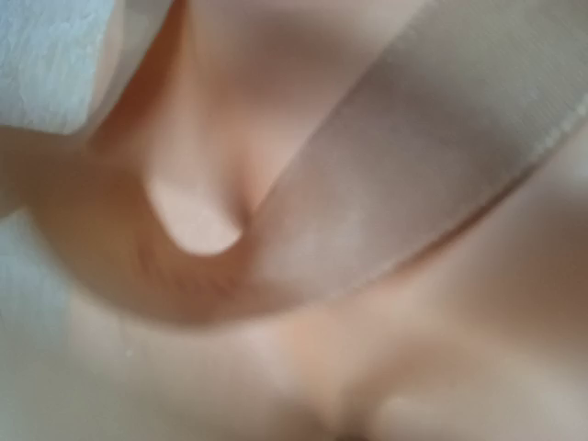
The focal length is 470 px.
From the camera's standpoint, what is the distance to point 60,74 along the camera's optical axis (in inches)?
10.53

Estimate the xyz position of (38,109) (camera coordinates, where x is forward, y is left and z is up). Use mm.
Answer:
(287, 168, 74)

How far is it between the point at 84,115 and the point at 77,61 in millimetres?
47

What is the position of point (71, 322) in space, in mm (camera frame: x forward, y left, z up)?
(212, 106, -49)

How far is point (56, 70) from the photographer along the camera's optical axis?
0.274 metres

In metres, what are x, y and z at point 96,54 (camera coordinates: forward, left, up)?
(0.234, 0.104, 0.090)

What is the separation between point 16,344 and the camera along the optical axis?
263 mm

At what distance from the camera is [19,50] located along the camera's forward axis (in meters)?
0.349

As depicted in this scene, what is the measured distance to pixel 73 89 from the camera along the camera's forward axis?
0.248 metres

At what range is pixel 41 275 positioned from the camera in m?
0.244

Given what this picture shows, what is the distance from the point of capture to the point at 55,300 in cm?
22.8

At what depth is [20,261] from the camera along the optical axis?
27.1cm

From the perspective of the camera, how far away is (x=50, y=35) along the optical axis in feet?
0.969
